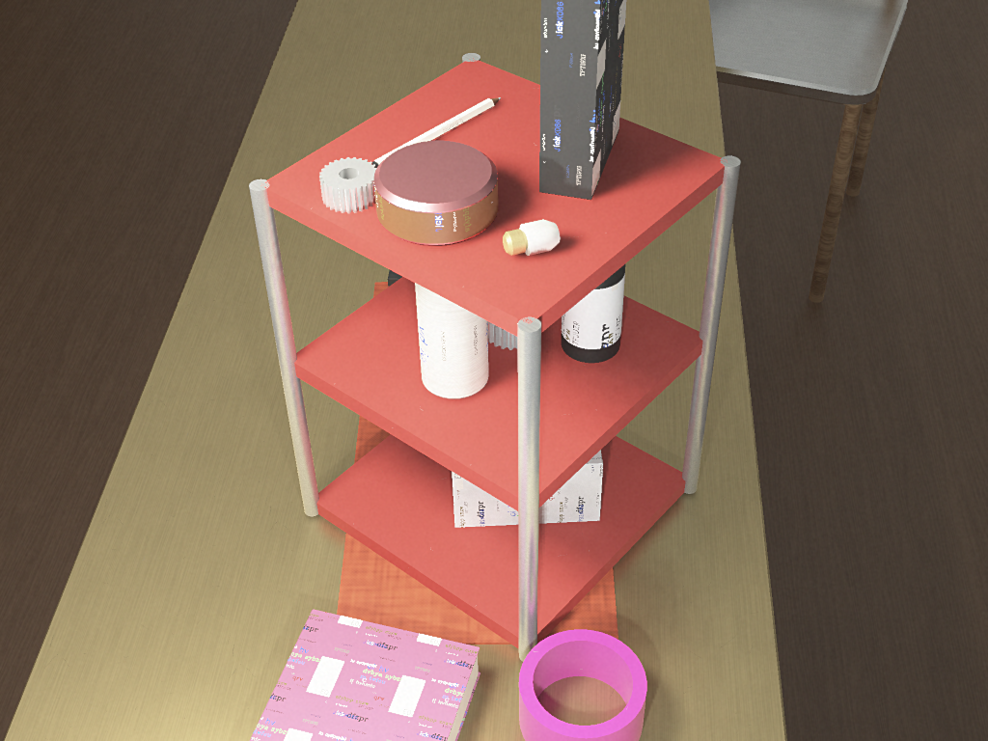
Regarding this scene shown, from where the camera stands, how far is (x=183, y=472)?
3.993 ft

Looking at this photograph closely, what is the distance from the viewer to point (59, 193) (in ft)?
9.203

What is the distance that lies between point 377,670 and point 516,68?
3.286 feet

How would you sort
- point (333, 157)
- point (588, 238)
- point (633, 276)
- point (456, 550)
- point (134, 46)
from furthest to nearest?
1. point (134, 46)
2. point (633, 276)
3. point (456, 550)
4. point (333, 157)
5. point (588, 238)

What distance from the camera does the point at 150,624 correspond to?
108.8 cm

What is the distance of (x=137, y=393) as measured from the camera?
2.334m

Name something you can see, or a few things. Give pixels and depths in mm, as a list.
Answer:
- gear [348,185]: 901 mm
- plug [532,238]: 856 mm

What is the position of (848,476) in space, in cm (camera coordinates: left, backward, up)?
(-59.0, -215.9, -17.6)

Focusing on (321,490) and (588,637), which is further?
(321,490)

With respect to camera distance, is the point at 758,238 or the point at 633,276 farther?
the point at 758,238

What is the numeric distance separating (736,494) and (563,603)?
213 mm

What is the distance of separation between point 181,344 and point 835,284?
5.086ft

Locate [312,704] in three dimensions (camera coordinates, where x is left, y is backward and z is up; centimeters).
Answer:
(13.8, -98.7, -25.5)

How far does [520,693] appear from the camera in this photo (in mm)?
977

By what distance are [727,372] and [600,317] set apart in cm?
33.6

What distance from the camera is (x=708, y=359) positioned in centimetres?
107.3

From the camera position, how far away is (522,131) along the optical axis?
38.81 inches

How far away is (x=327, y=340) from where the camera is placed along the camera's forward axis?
1069mm
